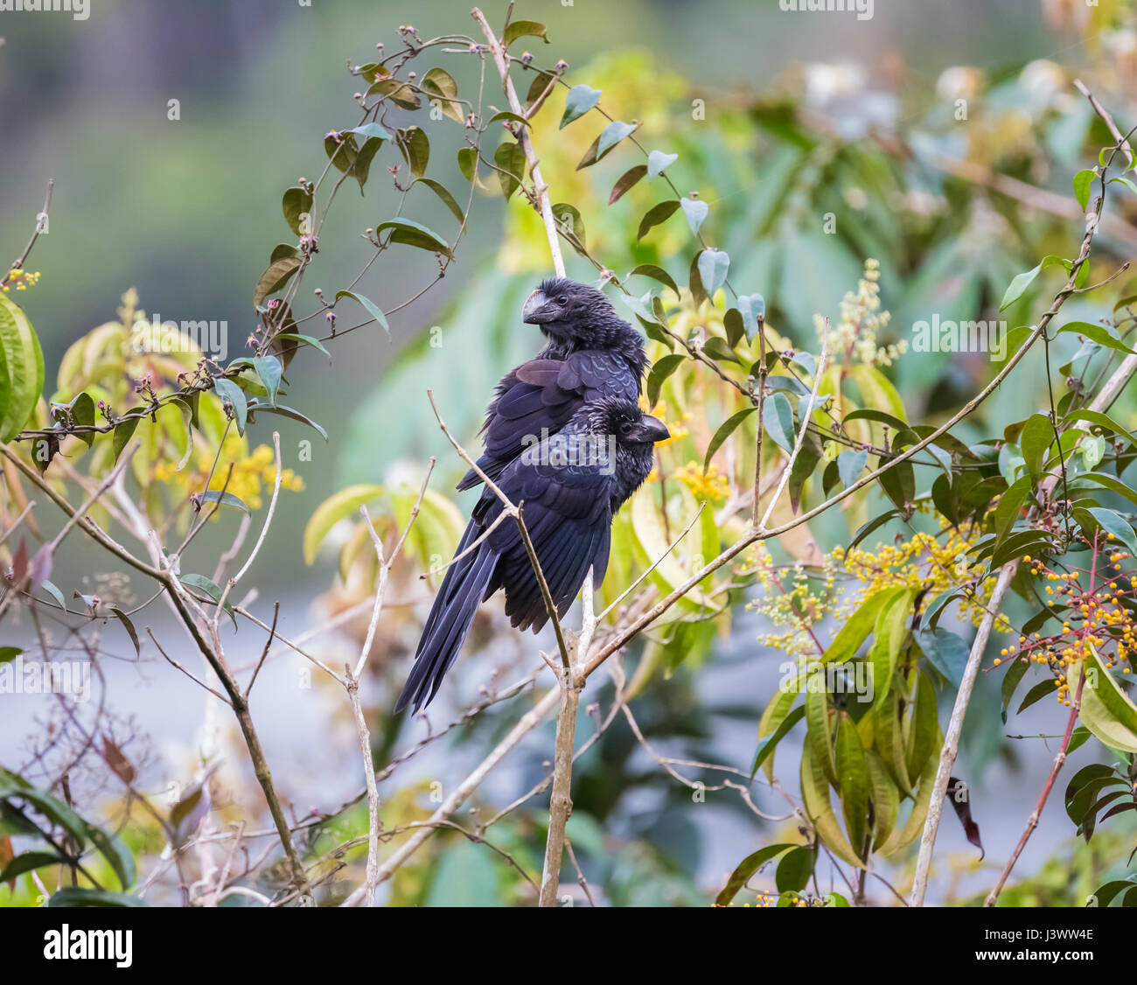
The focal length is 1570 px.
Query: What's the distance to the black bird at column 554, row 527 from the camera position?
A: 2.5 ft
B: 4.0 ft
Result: B
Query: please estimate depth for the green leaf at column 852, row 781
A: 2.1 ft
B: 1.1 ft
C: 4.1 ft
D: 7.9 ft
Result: C
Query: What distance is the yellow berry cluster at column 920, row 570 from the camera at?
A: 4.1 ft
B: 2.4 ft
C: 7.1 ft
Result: A
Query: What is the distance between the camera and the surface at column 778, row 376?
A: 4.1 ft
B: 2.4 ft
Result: A
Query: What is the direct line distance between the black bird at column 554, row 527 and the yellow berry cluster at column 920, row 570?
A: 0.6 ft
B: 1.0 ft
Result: B
